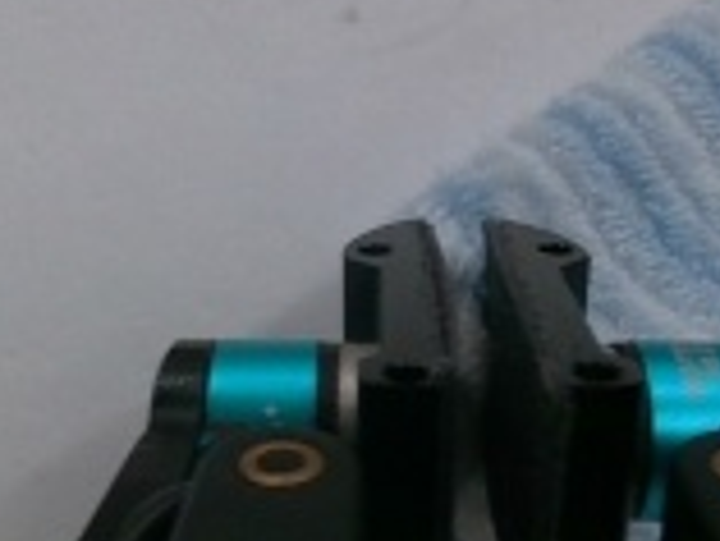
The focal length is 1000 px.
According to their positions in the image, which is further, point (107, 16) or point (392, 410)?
point (107, 16)

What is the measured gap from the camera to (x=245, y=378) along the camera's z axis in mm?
82

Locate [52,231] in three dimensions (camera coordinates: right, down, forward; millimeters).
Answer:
(-38, -5, 122)

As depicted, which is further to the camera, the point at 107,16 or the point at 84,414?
the point at 107,16

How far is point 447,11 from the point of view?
14.7cm

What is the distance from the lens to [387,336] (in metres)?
0.08

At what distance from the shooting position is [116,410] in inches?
4.35

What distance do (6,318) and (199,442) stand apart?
1.77 inches

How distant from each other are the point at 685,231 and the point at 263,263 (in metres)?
0.05

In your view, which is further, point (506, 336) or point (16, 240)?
point (16, 240)

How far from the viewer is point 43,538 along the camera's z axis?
102 mm

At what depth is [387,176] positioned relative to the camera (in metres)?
0.13

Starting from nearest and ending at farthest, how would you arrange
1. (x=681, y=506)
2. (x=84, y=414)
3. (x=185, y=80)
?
(x=681, y=506) < (x=84, y=414) < (x=185, y=80)

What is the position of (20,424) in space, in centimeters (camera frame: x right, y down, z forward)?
(-3.7, 1.7, 10.9)

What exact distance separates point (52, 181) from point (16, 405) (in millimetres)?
31

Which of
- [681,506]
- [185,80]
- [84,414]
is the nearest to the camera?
[681,506]

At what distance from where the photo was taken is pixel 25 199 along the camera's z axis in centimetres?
12.4

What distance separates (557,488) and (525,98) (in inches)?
2.98

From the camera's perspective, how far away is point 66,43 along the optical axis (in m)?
0.14

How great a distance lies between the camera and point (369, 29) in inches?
5.68

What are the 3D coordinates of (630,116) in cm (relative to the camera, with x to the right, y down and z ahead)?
(3.2, -1.8, 11.8)

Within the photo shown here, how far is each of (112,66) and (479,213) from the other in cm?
5.9

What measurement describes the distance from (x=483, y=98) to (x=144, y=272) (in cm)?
5.3
